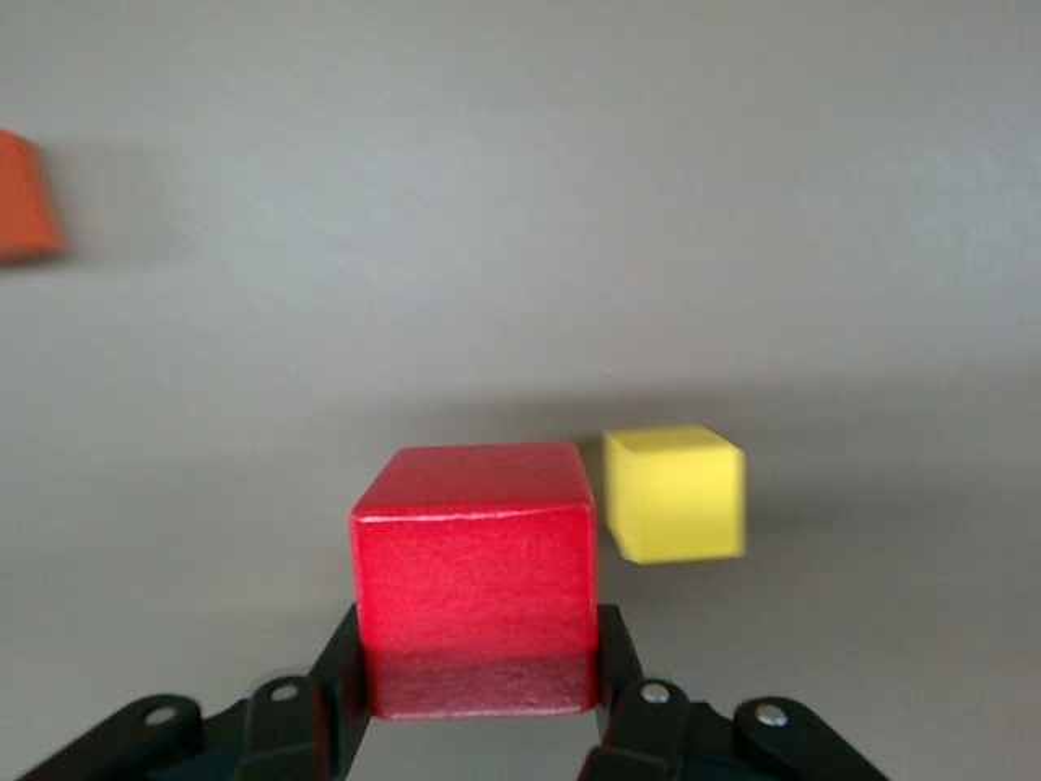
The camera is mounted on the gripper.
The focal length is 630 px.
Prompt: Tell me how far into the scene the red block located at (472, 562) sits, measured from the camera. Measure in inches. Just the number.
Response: 5.0

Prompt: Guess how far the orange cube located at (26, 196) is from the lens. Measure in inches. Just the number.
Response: 10.4

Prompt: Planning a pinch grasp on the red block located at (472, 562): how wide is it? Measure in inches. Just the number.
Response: 2.0

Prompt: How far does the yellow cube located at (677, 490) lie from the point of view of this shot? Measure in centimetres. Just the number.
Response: 24.8

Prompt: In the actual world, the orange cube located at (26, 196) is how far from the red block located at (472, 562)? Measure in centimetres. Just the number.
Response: 26.9

